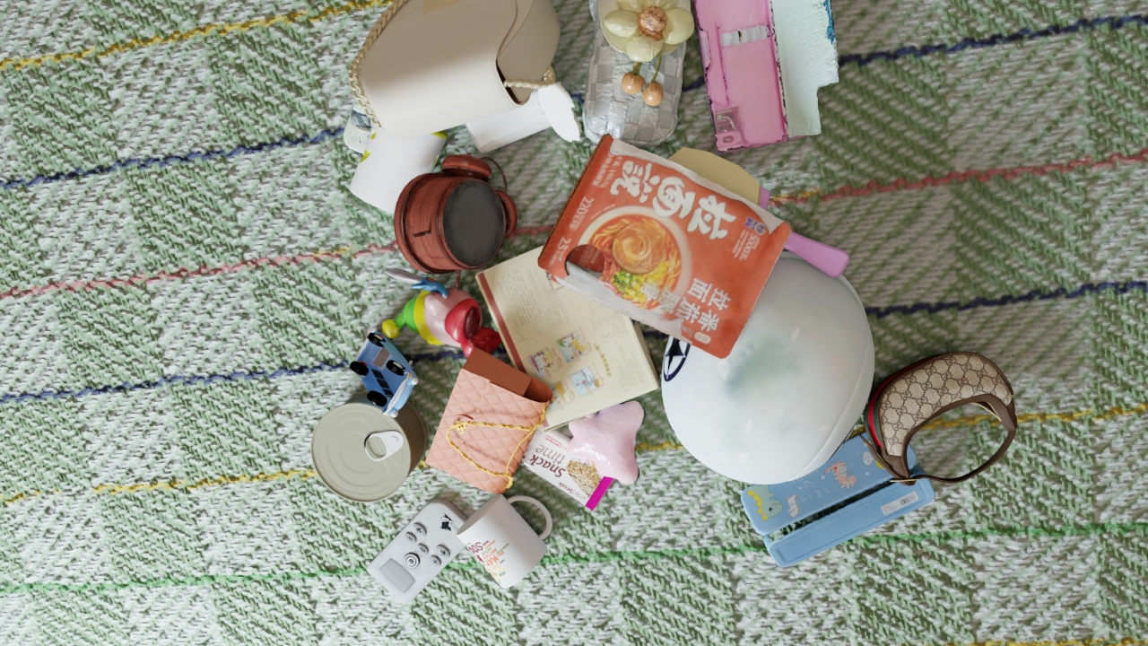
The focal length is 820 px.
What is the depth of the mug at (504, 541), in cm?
103.5
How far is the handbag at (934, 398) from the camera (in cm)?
92.4
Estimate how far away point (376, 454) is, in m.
0.998
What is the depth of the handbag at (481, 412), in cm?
98.5
